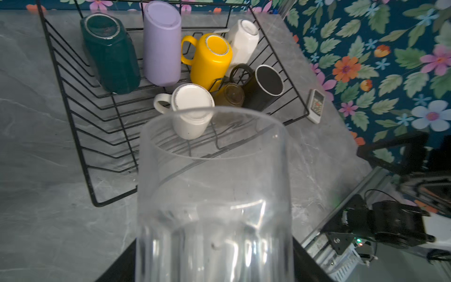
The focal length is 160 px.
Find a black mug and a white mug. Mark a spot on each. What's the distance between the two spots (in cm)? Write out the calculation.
Black mug: at (263, 84), depth ≈ 34.5 cm
White mug: at (190, 95), depth ≈ 29.3 cm
Gap across the image ≈ 15.7 cm
Depth gap = 34.5 − 29.3 = 5.2 cm
Total distance = √(gap across the image² + depth gap²) = √(15.7² + 5.2²) = 16.5 cm
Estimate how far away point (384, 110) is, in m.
0.56
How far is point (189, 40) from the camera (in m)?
0.34
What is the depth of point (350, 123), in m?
0.65
